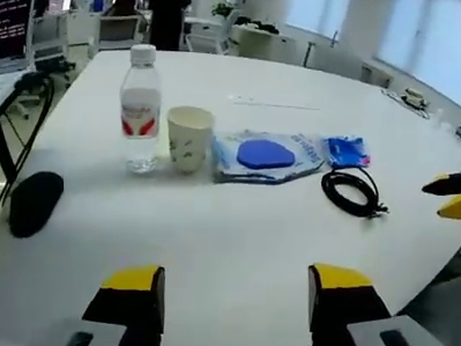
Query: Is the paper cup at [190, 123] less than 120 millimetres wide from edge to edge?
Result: Yep.
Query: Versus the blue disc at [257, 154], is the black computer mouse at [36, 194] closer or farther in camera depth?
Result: closer
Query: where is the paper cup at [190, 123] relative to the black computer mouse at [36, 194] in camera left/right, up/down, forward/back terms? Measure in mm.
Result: 180 right / 94 up / 111 forward
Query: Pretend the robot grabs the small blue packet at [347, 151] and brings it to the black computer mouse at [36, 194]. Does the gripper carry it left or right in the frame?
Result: left
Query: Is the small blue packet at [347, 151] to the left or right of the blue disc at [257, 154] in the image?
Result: right
